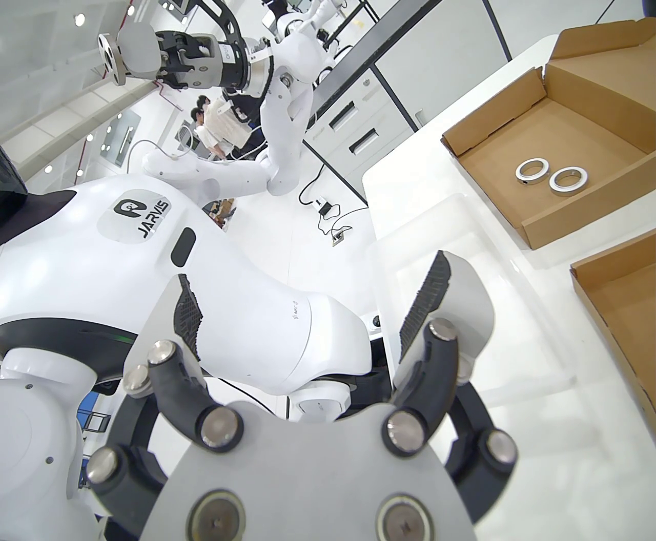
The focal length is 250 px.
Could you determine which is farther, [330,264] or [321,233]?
[321,233]

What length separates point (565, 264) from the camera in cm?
32.3

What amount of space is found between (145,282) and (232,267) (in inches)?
5.37

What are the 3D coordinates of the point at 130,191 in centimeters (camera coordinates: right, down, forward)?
(-24.9, -9.5, 32.3)

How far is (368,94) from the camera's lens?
830 mm

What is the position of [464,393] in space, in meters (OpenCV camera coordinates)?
(0.045, 0.040, 0.073)

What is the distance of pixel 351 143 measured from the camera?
0.958 meters

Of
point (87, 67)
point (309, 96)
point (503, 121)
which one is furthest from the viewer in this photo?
point (87, 67)

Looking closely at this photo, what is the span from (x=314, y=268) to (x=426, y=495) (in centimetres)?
189.6

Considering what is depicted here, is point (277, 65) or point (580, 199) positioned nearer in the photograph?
point (580, 199)

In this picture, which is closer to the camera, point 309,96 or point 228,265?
point 228,265

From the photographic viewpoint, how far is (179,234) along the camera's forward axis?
1.101ft

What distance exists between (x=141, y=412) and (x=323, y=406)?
510 mm

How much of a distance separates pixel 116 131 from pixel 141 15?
2.252m

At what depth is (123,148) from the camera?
5.126 meters

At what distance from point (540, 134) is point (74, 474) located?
2.830 ft

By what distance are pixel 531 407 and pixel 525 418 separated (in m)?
0.017

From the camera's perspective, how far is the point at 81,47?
3702 mm

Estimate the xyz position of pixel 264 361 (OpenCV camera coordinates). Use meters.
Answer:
(-0.091, 0.169, 0.419)

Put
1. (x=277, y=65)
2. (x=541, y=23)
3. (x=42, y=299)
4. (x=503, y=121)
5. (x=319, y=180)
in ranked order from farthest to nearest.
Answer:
(x=319, y=180) → (x=541, y=23) → (x=503, y=121) → (x=277, y=65) → (x=42, y=299)

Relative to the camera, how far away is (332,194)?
7.461 feet

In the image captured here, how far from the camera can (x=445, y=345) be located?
71mm

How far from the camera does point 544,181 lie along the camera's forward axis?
39.3cm
